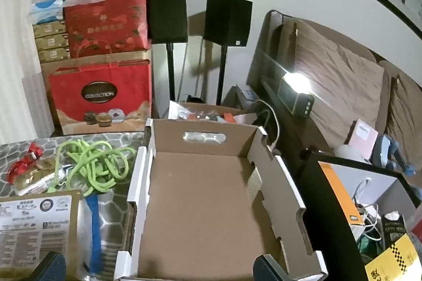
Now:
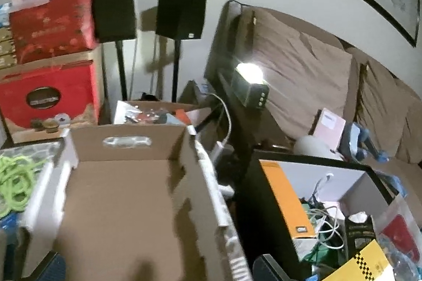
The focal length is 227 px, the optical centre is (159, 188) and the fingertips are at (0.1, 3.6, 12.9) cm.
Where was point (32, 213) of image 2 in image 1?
[137, 190]
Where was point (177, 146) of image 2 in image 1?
[248, 144]
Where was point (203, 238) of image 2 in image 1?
[277, 223]
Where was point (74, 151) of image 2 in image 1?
[154, 141]
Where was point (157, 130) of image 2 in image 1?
[232, 128]
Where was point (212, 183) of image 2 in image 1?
[288, 175]
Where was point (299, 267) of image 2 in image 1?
[356, 246]
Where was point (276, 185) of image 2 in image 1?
[332, 183]
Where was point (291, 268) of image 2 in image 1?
[347, 249]
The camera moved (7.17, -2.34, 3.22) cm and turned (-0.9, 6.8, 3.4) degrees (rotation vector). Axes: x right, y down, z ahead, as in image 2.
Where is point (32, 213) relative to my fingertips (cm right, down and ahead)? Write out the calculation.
Same point in image 1: (137, 190)
Lens distortion: too large to triangulate
Estimated depth ~ 18.7 cm
Right of the camera ~ -11.9 cm
Down from the camera ~ 2.3 cm
Offset = (right, down, depth) - fingertips = (-11.9, 2.3, 18.7) - (0.1, 3.6, 12.9) = (-12.0, -1.3, 5.8) cm
Between the fingers? no
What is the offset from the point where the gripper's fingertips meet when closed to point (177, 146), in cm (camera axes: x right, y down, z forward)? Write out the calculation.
Same point in image 1: (248, 144)
Lens distortion: too large to triangulate
Estimated depth ~ 33.0 cm
Right of the camera ~ 2.7 cm
Down from the camera ~ -6.3 cm
Offset = (right, down, depth) - fingertips = (2.7, -6.3, 33.0) - (0.1, 3.6, 12.9) = (2.6, -9.9, 20.1) cm
Between the fingers? no
